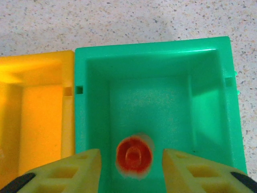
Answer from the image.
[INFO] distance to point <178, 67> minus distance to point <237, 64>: -3.6 centimetres
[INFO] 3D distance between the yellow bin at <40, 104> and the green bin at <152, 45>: 16.6 centimetres
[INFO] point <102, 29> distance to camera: 21.2 centimetres
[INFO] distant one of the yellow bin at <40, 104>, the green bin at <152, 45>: the yellow bin
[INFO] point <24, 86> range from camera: 20.9 centimetres
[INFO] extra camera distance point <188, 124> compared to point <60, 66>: 5.0 centimetres
